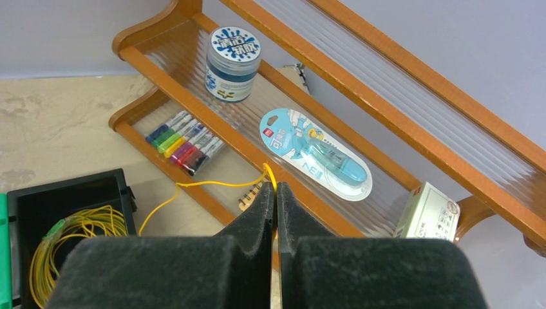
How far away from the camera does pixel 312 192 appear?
34.4 cm

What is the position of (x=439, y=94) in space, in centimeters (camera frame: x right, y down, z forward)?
(16.1, -6.4, 27.8)

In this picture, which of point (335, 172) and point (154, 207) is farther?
point (154, 207)

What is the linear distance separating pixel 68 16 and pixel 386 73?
0.46 m

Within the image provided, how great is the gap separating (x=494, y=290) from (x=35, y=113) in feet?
2.44

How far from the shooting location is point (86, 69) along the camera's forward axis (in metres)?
0.50

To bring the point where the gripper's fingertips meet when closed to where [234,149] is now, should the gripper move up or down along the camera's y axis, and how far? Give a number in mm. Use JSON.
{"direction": "up", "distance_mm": 27}

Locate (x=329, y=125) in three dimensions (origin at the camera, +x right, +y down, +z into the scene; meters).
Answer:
(0.073, -0.048, 0.399)

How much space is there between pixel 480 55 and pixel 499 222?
218mm

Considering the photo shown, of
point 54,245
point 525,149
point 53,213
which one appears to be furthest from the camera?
point 53,213

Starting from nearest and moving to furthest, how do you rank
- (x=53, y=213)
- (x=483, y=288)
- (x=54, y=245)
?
(x=54, y=245), (x=53, y=213), (x=483, y=288)

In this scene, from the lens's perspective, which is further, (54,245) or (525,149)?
(54,245)

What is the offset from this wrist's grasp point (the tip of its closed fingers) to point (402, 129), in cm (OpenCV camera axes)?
(10.6, -4.0, 8.5)

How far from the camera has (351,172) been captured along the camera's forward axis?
0.35 metres

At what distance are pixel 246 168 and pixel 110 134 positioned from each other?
0.24 meters

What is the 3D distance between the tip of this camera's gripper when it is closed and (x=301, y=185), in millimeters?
188

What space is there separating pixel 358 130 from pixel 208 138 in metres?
0.25

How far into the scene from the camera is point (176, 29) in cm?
41.0

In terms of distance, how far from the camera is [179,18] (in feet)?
1.33

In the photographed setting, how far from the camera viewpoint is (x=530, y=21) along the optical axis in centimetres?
30.0

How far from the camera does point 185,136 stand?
466 millimetres

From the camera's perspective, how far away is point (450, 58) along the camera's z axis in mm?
381

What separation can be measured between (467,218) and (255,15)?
1.085 ft

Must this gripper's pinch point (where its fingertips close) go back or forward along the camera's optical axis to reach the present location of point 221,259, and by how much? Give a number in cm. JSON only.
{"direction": "back", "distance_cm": 11.7}

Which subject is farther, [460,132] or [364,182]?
[364,182]

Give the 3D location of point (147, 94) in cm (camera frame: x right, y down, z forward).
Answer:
(-22.3, -10.9, 47.3)

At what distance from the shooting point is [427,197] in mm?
342
